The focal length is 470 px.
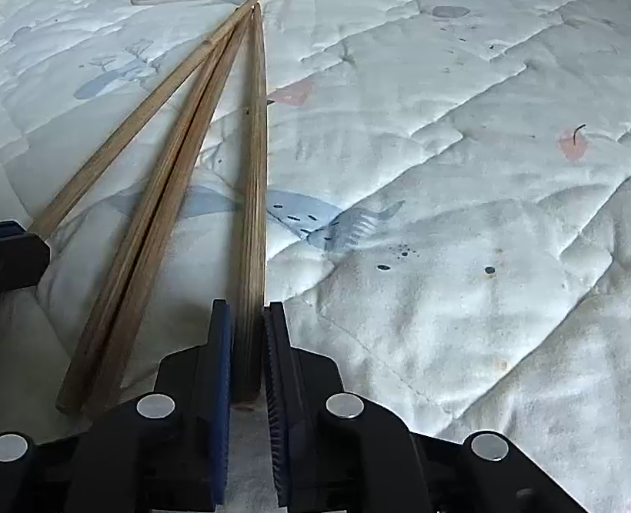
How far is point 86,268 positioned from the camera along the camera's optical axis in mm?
147

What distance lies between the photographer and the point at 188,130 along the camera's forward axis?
182 mm

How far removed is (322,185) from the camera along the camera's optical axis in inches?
6.46

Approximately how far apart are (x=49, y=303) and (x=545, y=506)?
14.9cm

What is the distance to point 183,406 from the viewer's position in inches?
3.20

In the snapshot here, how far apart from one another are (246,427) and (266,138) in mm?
110

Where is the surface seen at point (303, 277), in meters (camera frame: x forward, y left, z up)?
(0.143, 0.004, -0.006)

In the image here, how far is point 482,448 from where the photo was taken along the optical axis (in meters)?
0.071

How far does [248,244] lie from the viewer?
146 mm

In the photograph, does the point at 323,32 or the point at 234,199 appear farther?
the point at 323,32

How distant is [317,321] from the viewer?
0.437 ft

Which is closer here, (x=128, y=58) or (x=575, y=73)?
(x=575, y=73)

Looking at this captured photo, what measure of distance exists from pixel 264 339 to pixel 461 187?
0.088 m

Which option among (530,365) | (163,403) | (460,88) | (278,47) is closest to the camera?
(163,403)

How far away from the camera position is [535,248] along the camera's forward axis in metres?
0.142

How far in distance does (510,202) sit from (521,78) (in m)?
0.088

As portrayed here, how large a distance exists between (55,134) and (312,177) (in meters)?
0.127

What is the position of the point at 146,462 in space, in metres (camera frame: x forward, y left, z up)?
(0.067, 0.025, -0.034)

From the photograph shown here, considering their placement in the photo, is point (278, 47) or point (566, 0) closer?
point (278, 47)

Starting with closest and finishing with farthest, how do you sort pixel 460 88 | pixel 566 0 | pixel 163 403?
pixel 163 403
pixel 460 88
pixel 566 0

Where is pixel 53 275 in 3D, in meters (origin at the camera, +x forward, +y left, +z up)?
(0.147, 0.090, -0.009)

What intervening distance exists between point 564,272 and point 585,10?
0.770 ft

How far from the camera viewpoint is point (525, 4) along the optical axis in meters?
0.259
